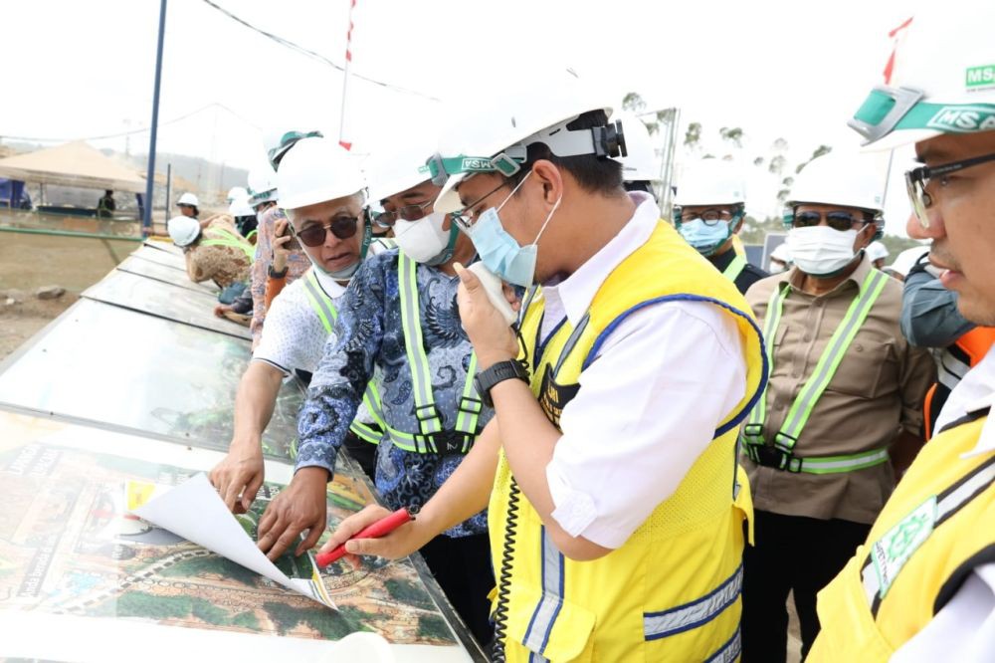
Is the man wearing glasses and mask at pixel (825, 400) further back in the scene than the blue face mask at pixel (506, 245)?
Yes.
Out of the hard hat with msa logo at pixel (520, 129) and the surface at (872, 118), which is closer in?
the surface at (872, 118)
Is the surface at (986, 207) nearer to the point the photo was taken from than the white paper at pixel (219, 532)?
Yes.
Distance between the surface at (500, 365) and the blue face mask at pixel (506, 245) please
Roughly 6.2 in.
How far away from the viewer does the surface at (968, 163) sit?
Its depth is about 35.0 in.
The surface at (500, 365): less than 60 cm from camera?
No.
